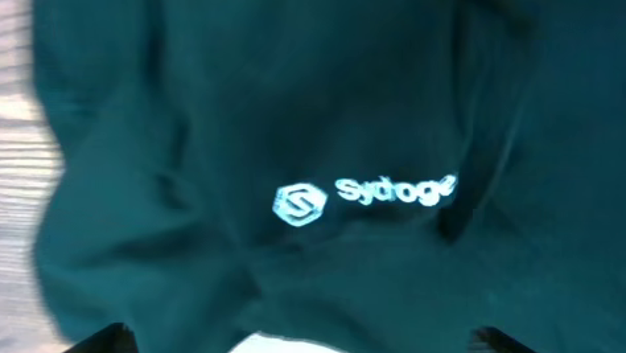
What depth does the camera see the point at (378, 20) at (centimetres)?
Around 15.0 centimeters.
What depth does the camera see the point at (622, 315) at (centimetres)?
Around 18.9 centimeters.
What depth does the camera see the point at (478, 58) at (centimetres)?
Around 15.3 centimeters.
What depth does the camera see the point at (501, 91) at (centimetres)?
Around 15.7 centimeters.
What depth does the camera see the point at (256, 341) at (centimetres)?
Around 23.8 centimeters.
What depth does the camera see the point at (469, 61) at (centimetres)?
Around 15.4 centimeters.
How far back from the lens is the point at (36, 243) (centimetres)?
Maybe 22.8 centimeters.
